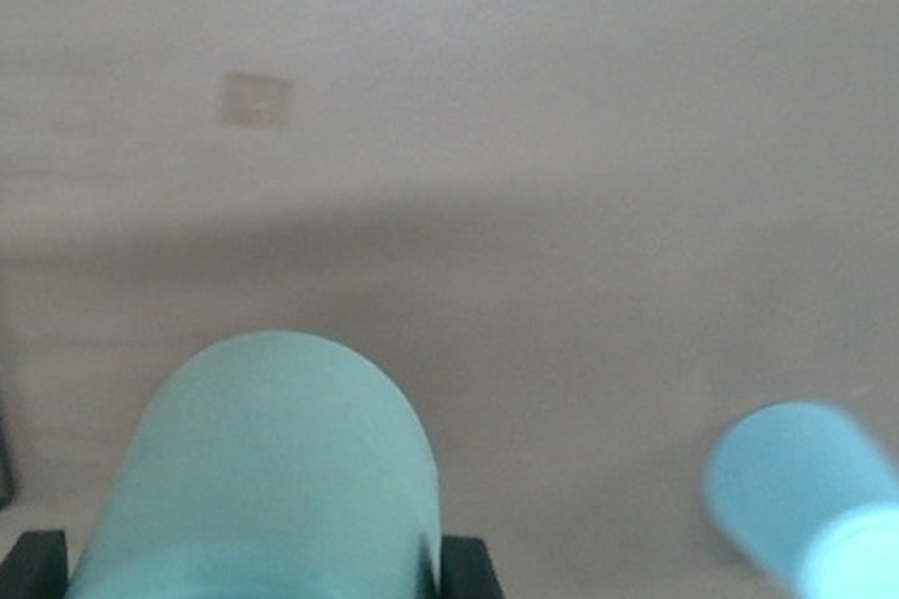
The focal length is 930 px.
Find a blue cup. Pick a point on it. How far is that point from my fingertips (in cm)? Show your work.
Where the fingertips would meet: at (259, 578), depth ≈ 16.4 cm
Blue cup: at (806, 494), depth ≈ 36.8 cm
Ahead = object depth − fingertip depth = 36.8 − 16.4 = 20.4 cm
Right of the fingertips ≈ 20.5 cm
Down from the fingertips ≈ 4.2 cm
Straight-line distance = √(ahead² + right² + down²) = √(20.4² + 20.5² + 4.2²) = 29.2 cm
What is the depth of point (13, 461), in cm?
44.9
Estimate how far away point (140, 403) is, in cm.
43.9
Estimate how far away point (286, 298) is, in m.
0.424
